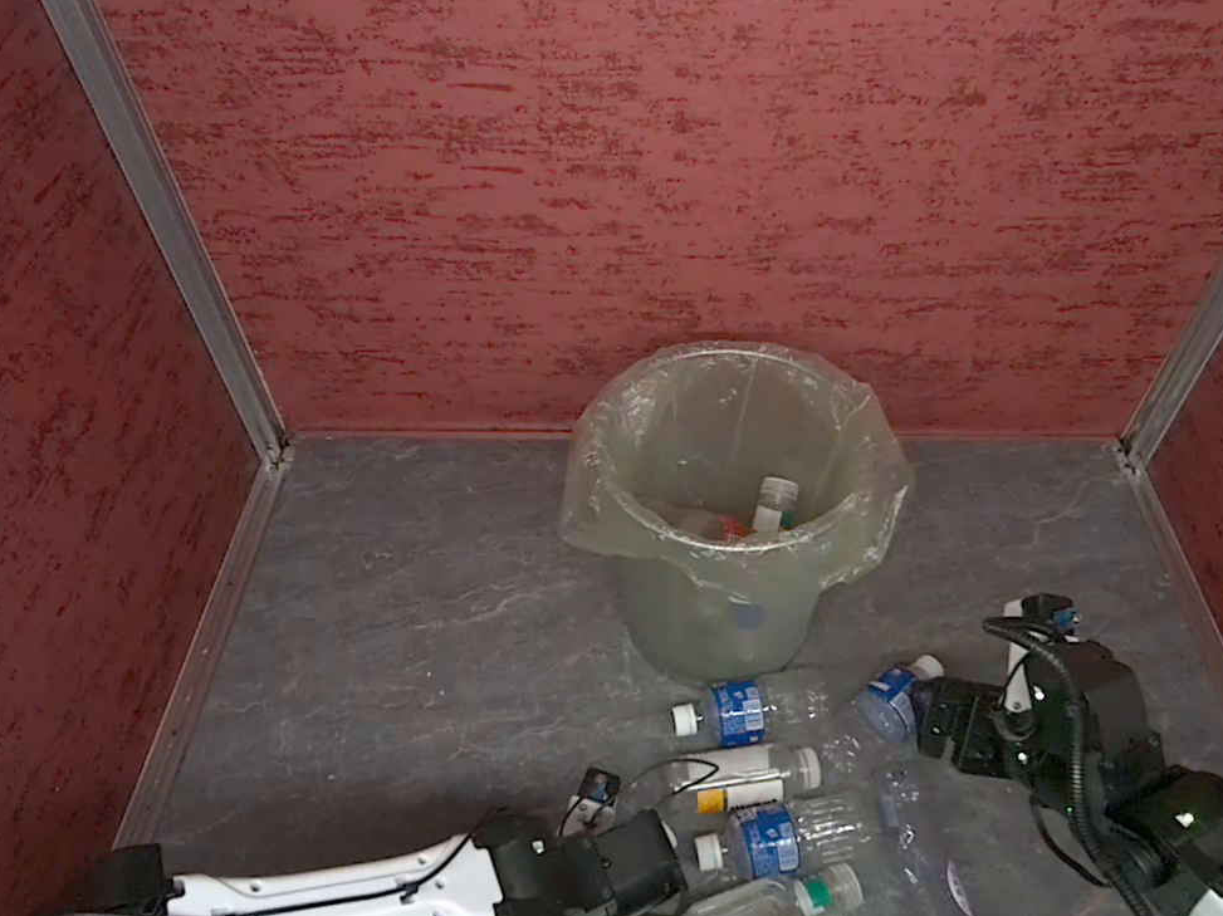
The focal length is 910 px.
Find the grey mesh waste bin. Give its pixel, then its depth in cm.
(729, 488), 102.1 cm
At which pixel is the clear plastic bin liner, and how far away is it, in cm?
(747, 474), 101.0 cm
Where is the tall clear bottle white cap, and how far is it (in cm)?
(937, 858), 88.5 cm
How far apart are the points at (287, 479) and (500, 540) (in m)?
0.326
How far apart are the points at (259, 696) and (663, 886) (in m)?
0.583
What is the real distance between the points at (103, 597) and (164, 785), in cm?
21.3
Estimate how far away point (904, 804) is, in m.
0.913
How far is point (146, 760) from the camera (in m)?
1.001
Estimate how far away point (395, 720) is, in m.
0.979
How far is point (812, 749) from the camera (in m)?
0.916
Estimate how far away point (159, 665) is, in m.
1.028
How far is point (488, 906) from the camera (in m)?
0.535
